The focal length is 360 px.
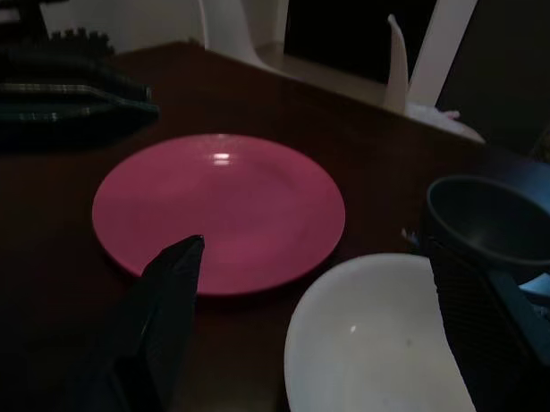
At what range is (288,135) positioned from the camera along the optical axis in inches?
17.39

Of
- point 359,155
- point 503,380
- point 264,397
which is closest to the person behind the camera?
point 503,380

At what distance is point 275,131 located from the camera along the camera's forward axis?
0.44m

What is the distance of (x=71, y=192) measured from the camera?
0.32m

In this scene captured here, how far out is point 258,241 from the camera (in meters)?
0.29

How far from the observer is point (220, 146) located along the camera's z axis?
1.254 ft

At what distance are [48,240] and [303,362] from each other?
0.689ft

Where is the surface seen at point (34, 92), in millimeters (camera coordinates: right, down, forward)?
(-80, -38, 119)

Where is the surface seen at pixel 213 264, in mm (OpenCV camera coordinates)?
(-44, 42, 259)

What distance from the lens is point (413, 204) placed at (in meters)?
0.35

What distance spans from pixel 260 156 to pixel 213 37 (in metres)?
0.75

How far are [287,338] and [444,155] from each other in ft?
1.15

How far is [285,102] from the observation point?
1.706ft

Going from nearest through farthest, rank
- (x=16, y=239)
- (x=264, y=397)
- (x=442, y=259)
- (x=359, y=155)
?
1. (x=442, y=259)
2. (x=264, y=397)
3. (x=16, y=239)
4. (x=359, y=155)

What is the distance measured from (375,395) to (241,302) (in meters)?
0.10

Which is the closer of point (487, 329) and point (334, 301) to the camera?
point (487, 329)

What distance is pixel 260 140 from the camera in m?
0.40

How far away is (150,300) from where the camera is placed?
0.07 metres

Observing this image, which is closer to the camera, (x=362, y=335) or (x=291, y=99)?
(x=362, y=335)

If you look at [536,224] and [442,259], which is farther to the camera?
[536,224]

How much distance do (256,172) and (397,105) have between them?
62.0 centimetres

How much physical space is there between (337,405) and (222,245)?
138 millimetres

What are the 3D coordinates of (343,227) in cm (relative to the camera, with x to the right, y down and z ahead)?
(5.5, 1.7, 29.0)
